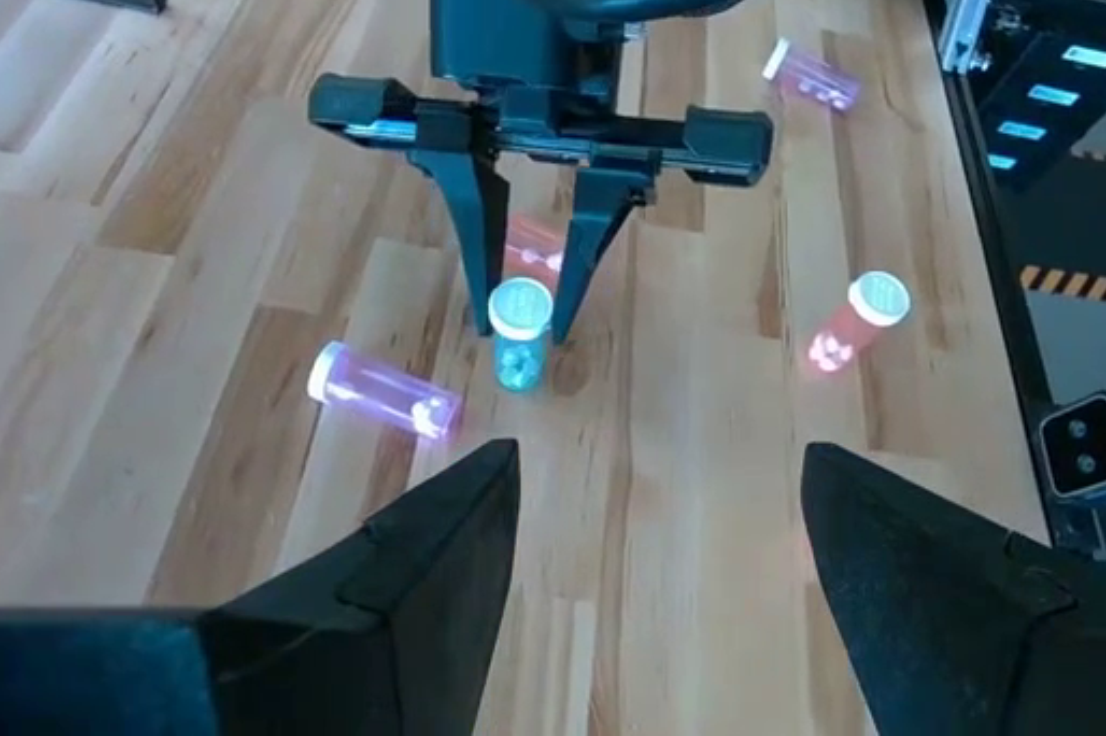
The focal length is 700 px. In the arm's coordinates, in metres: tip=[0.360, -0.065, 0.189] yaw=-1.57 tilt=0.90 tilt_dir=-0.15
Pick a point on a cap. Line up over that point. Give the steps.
Cap: pixel (523, 302)
Spot straight below the gripper: (548, 655)
Offset right in the picture ≈ -0.023 m
Offset up in the picture ≈ 0.127 m
Picture right, in the arm's axes = (cos(yaw), sin(yaw)) = (cos(-1.57), sin(-1.57)) = (0.001, -1.000)
Picture up, in the arm's axes = (-sin(yaw), cos(yaw)) = (1.000, 0.001)
Move = offset right · picture right + offset up · picture up = -0.023 · (0.001, -1.000) + 0.127 · (1.000, 0.001) = (0.127, 0.023) m
Target = tip + move = (0.360, -0.065) + (0.127, 0.023) = (0.487, -0.042) m
Length of the move = √(0.127² + 0.023²) = 0.129 m
Lined up before the move (within 0.02 m)? 0.129 ≥ 0.02, so no
